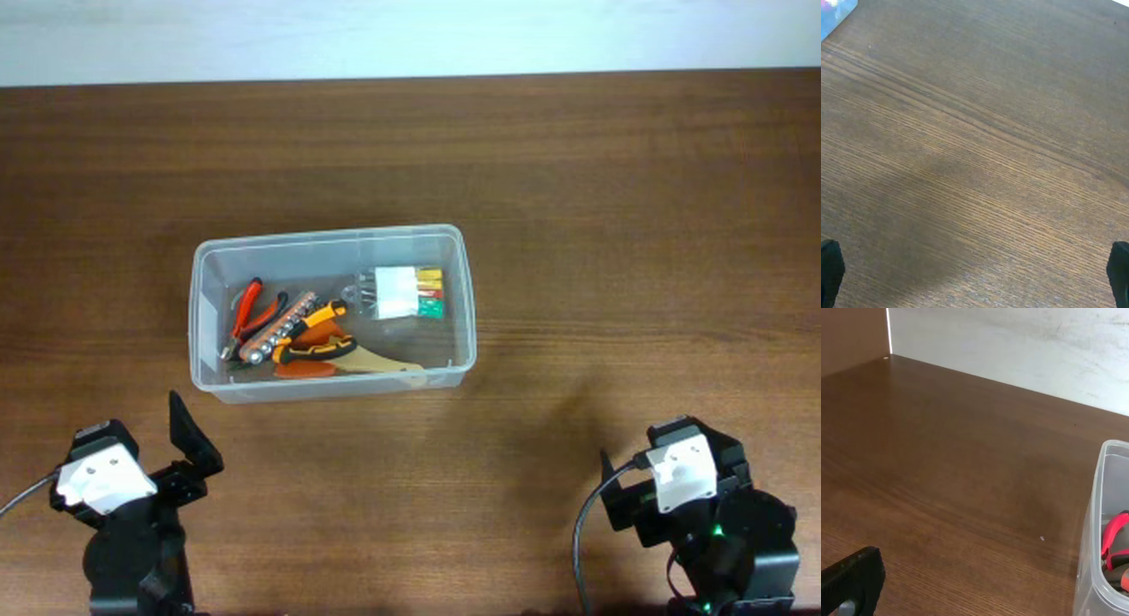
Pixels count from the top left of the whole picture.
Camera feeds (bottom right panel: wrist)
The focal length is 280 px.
fingertip-to-pliers at 1112,530 distance (inches)	9.6
